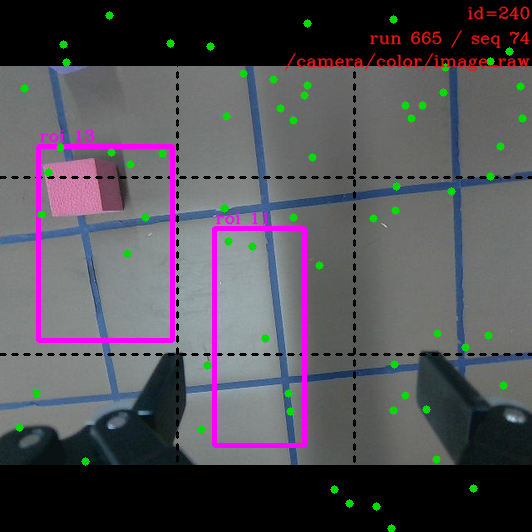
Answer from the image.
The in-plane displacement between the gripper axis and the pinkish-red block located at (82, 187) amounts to 0.235 m left and 0.065 m up.
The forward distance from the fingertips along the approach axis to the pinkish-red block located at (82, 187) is 0.297 m.
